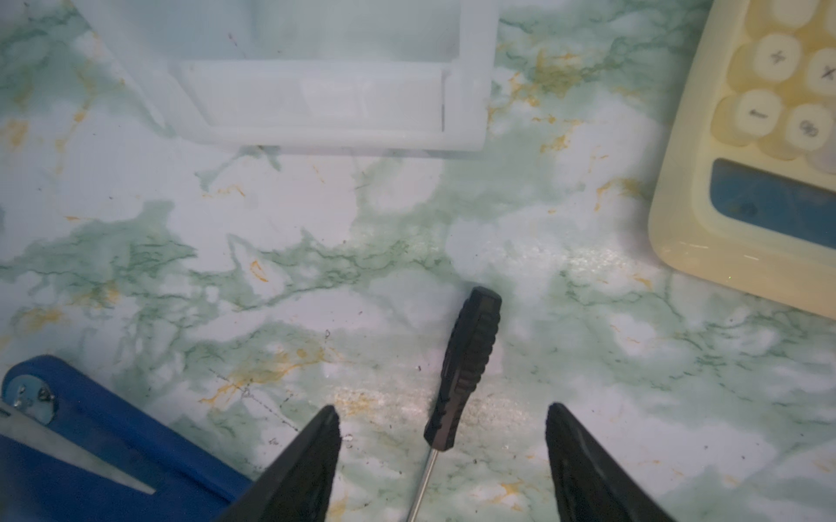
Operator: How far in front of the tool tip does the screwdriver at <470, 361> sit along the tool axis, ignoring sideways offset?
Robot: 1.4 inches.
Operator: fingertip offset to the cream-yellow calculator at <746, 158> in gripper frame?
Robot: Right by 4.7 inches, up by 2.7 inches, forward by 2.1 inches.
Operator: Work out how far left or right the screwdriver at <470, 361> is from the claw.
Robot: Right by 0.7 inches.
